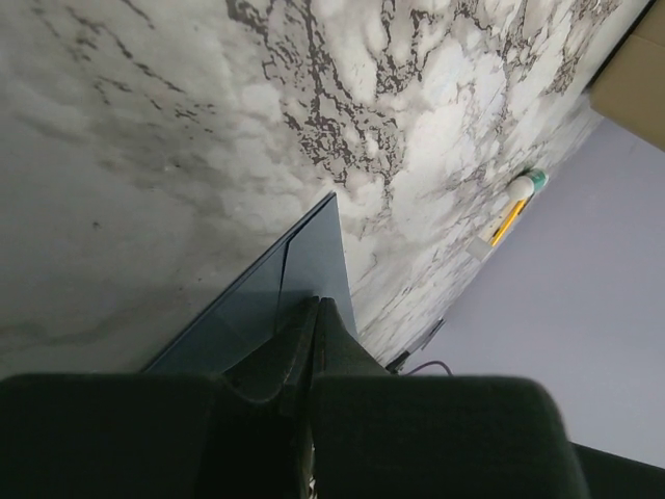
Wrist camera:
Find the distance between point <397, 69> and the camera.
About 92 mm.
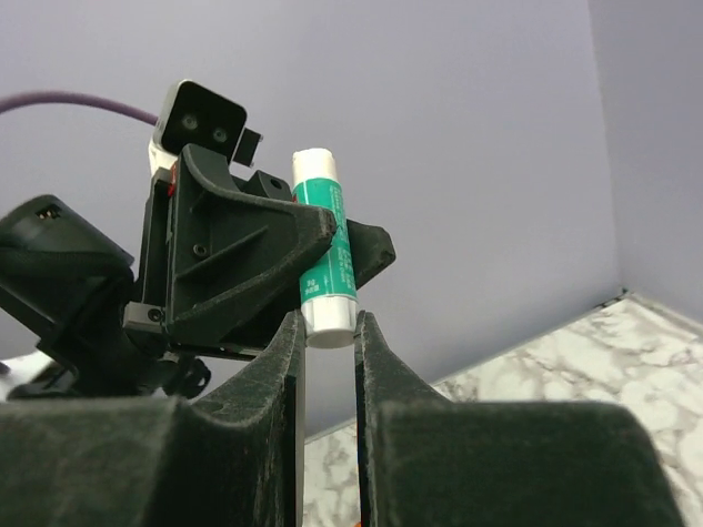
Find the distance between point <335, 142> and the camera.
About 612 mm.
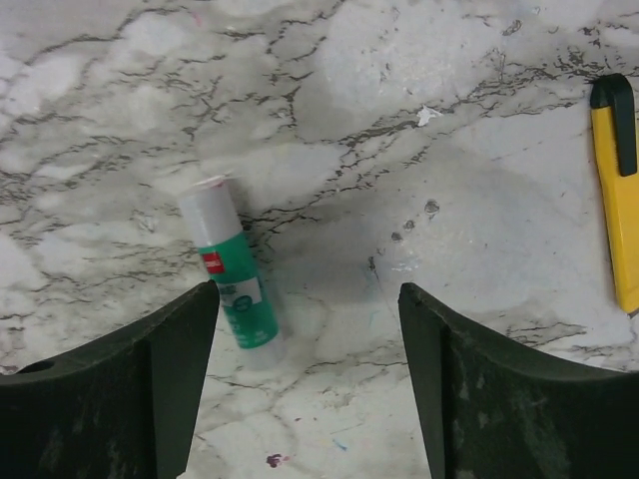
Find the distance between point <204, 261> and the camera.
About 160 mm.
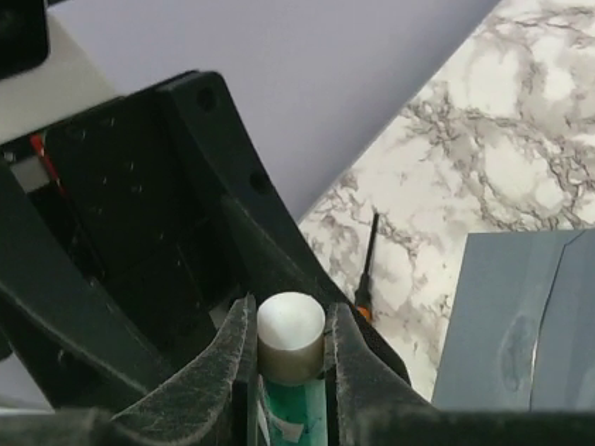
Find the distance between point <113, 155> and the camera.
About 178 mm.
